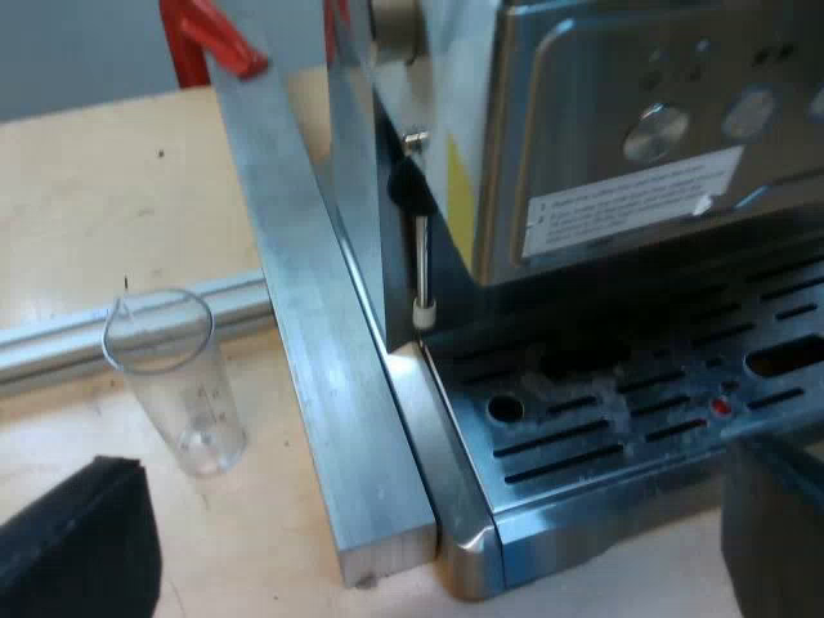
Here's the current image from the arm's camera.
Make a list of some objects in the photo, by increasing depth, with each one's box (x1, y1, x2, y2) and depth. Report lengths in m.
silver espresso machine: [212, 0, 824, 599], 0.250 m
rectangular metal bar: [210, 0, 436, 586], 0.390 m
clear plastic beaker: [102, 290, 246, 476], 0.416 m
red clamp: [160, 0, 268, 89], 0.622 m

